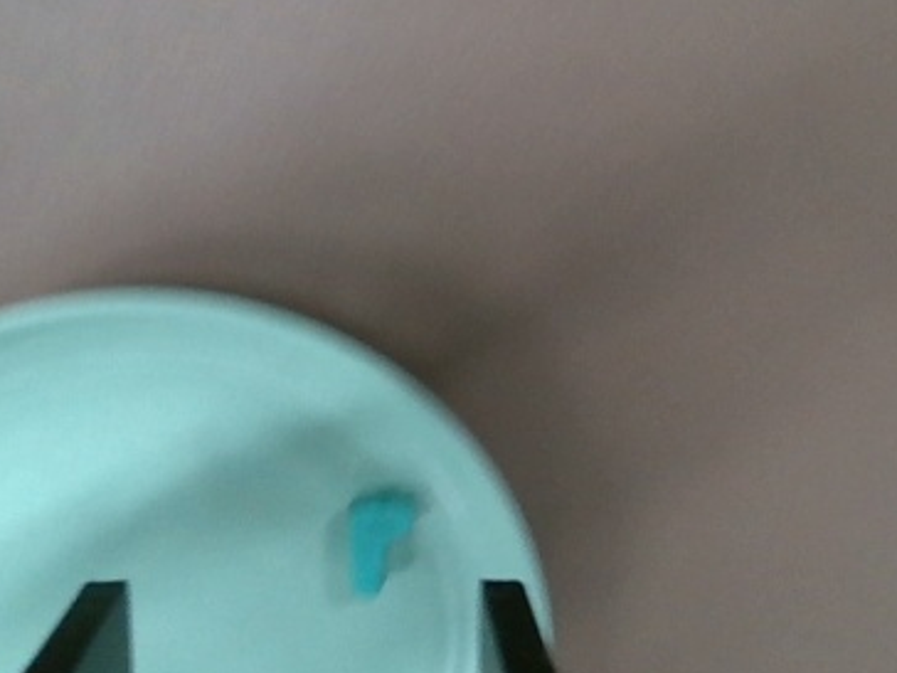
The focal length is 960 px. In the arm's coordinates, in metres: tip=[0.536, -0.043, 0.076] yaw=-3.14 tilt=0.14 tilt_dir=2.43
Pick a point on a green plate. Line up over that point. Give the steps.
Green plate: at (301, 523)
Where the gripper would land: (288, 455)
Gap right in the image ≈ 0.003 m
Gap up in the image ≈ -0.019 m
Image right, in the arm's axes = (cos(yaw), sin(yaw)) = (cos(-3.14), sin(-3.14)) = (-1.000, -0.002)
Image up, in the arm's axes = (-sin(yaw), cos(yaw)) = (0.002, -1.000)
Move = gap right · image right + gap up · image up = 0.003 · (-1.000, -0.002) + (-0.019) · (0.002, -1.000) = (-0.003, 0.019) m
Goal = tip + move = (0.536, -0.043) + (-0.003, 0.019) = (0.533, -0.024) m
Length of the move = √((-0.003)² + 0.019²) = 0.019 m
Lined up before moving (within 0.02 m)? 0.019 < 0.02, so yes
